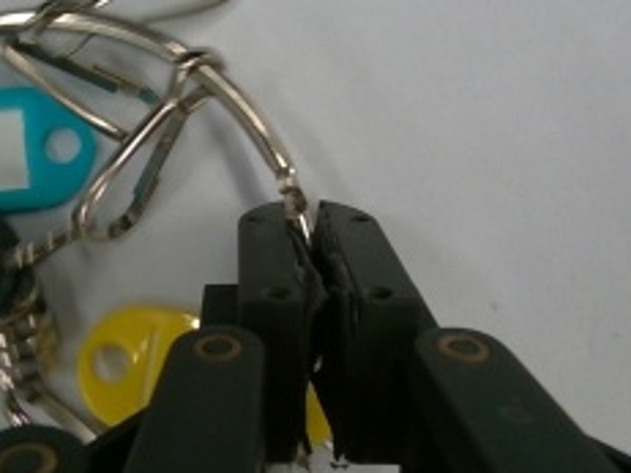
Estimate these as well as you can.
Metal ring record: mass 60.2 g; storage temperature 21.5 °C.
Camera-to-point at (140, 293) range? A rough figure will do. 11 centimeters
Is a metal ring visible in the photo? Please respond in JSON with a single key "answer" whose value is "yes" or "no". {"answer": "yes"}
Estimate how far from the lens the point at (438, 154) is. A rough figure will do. 11 centimeters
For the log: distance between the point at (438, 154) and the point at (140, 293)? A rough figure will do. 6 centimeters
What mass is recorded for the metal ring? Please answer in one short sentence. The recorded mass of the metal ring is 60.2 g.
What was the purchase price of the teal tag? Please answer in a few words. The photo cannot show that.
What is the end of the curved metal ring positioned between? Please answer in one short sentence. The end of the metal ring is between the two black gripper jaws.
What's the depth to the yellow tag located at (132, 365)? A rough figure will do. 11 centimeters
